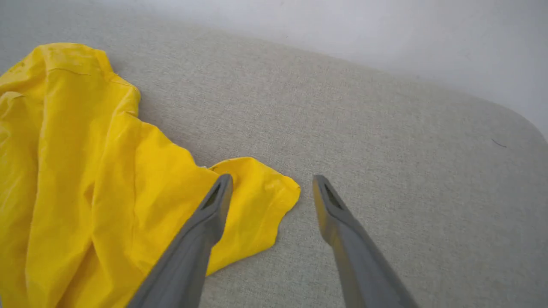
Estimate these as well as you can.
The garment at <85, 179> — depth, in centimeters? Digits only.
18.6
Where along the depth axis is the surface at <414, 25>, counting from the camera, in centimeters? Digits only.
32.9
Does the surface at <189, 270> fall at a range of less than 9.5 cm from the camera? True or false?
True
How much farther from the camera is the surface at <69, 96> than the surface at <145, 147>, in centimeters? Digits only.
3.1
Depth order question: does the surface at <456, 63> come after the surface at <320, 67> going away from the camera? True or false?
True
